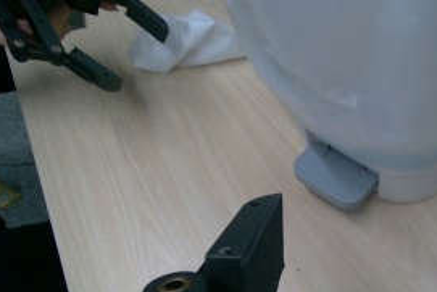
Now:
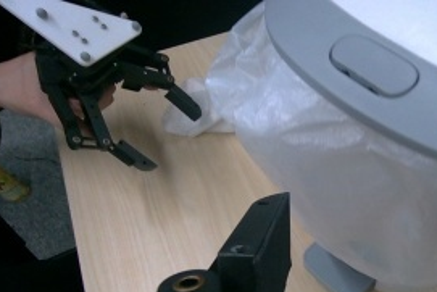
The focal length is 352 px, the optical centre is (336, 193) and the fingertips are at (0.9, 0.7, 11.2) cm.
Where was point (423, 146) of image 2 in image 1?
out of view
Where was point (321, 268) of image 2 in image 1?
[315, 175]
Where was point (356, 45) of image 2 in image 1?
out of view
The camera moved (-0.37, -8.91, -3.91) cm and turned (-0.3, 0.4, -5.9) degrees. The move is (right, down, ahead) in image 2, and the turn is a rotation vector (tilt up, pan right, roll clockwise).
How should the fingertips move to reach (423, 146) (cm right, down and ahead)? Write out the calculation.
In image 1: out of view, so can't triangulate
Depth by eye ~ 13.4 cm
Right of the camera = (x - centre x) * depth / focal length = (423 - 336) * 13.4 / 352 = 3.3 cm
Down from the camera = (y - centre y) * depth / focal length = (146 - 193) * 13.4 / 352 = -1.8 cm
From the fingertips = (right, down, depth) - fingertips = (3.3, -1.8, 13.4) - (0.9, 0.7, 11.2) = (2.4, -2.5, 2.2) cm
Would closing now pinch that exact spot? no
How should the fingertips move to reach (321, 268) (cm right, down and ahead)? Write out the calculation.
In image 1: (315, 175)
Lens distortion: small
Without the rotation = (315, 175) rotated by (0.3, -0.4, 5.9) degrees = (315, 171)
Disparity in y = 171 - 268 = -97 px
Pixels from centre = 171 - 193 = -22 px
Depth = (focal length * move down - pixels from centre * move ahead) / disparity = (352 * (-8.91) - (-22) * (-3.91)) / (-97) = (-3136.32 - 86.02) / (-97) = -3222.34 / (-97) = 33.2 cm
Right of the camera = (x - centre x) * depth / focal length = (321 - 336) * 33.2 / 352 = -1.4 cm
Down from the camera = (y - centre y) * depth / focal length = (268 - 193) * 33.2 / 352 = 7.1 cm
From the fingertips = (right, down, depth) - fingertips = (-1.4, 7.1, 33.2) - (0.9, 0.7, 11.2) = (-2.3, 6.4, 22.0) cm
Would closing now pinch that exact spot? no
